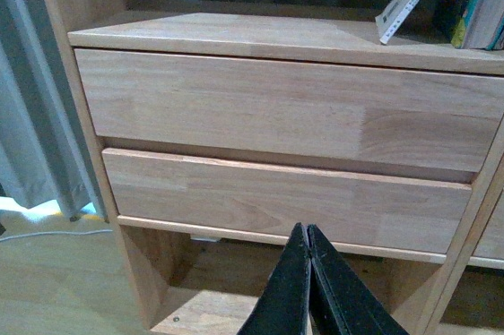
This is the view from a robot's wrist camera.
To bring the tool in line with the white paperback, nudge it right.
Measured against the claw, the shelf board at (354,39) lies right.
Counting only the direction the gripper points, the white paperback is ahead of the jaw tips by 38.8cm.
